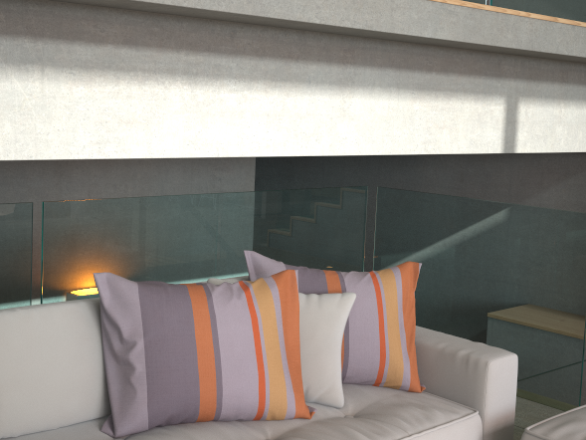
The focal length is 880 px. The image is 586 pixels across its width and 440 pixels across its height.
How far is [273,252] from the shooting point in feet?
15.5

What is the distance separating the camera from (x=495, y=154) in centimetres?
696

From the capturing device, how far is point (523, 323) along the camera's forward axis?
4540 mm

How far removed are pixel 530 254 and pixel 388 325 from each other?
1493 millimetres

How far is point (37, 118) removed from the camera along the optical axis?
311cm

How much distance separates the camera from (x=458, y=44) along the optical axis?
4.48 metres

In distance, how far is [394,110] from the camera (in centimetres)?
448

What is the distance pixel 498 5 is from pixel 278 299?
2642 millimetres

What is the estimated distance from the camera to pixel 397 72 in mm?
4462

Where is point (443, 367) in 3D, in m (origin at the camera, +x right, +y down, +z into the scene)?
(0.54, 0.54, 3.27)

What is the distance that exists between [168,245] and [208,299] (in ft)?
4.63

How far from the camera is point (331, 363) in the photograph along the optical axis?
3.11 meters

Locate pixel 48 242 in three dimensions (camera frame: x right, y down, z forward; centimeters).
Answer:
(-106, 10, 377)

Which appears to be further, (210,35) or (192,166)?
(192,166)

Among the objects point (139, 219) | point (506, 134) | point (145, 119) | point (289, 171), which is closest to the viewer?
point (145, 119)

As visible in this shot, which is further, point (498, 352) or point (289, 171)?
point (289, 171)

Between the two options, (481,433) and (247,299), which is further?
(481,433)

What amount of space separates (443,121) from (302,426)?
2.36 metres

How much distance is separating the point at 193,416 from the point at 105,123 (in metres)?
1.18

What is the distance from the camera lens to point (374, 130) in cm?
440

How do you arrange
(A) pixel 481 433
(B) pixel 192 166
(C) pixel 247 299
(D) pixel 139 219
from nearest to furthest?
(C) pixel 247 299 < (A) pixel 481 433 < (D) pixel 139 219 < (B) pixel 192 166

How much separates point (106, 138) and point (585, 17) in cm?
347

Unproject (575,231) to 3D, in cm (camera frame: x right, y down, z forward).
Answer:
(135, 5, 431)
